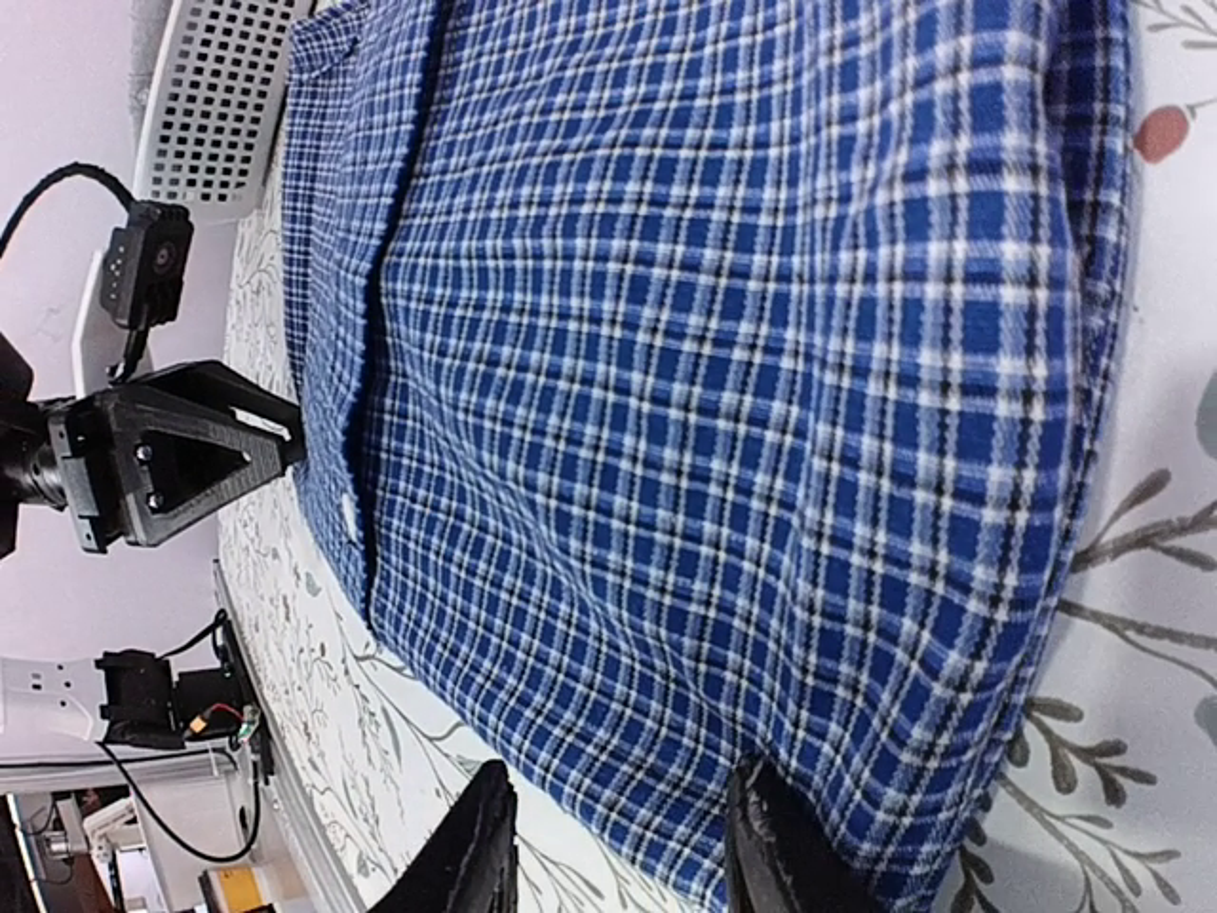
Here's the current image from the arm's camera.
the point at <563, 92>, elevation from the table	2.1 cm.
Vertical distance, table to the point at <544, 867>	0.0 cm.
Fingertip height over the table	2.0 cm.
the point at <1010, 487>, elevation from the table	2.0 cm.
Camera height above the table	8.1 cm.
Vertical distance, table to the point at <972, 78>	2.4 cm.
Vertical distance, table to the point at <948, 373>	2.2 cm.
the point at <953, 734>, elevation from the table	1.7 cm.
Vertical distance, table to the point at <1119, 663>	0.0 cm.
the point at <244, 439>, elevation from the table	4.1 cm.
